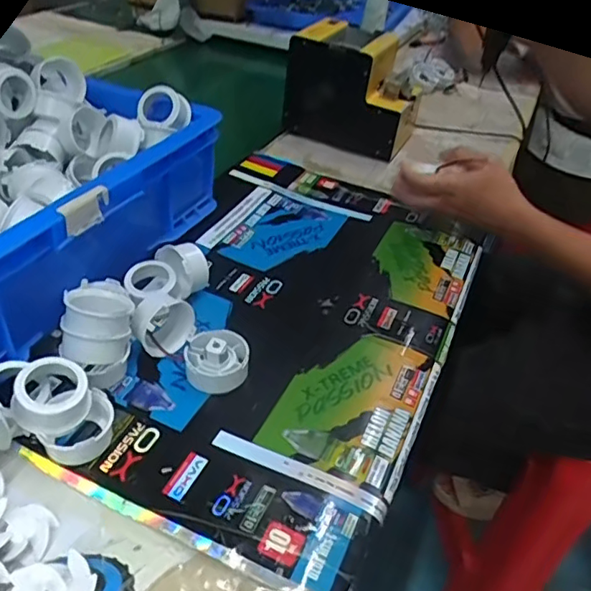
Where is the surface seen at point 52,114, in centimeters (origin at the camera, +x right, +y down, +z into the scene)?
(-25.6, -19.1, 59.2)

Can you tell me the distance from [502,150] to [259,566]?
2.709 ft

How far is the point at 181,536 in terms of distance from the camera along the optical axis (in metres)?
0.374

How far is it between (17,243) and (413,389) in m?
0.340

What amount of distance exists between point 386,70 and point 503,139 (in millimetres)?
221

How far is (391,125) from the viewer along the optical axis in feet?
2.664

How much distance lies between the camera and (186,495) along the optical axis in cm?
39.7

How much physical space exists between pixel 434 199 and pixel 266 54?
0.747 metres

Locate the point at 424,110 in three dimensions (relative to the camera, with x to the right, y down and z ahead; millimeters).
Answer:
(262, -378, 1144)

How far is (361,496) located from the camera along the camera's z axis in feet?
1.328

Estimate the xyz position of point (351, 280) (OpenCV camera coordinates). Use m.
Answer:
(0.059, -0.015, 0.590)

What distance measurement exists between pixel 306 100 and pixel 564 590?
1.088 metres

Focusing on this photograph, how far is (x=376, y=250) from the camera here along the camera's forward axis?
646 mm

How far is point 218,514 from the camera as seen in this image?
15.24 inches

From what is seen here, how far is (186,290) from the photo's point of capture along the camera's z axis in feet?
1.781

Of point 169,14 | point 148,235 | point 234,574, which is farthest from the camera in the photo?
point 169,14

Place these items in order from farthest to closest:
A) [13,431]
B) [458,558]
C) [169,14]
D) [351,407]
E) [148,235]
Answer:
[169,14] > [458,558] > [148,235] > [351,407] > [13,431]

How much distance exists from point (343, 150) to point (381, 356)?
431mm

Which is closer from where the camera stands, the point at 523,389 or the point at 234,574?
the point at 234,574

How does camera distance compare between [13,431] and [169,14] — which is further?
[169,14]

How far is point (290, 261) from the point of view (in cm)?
62.4

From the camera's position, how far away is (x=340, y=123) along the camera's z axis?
0.833 metres
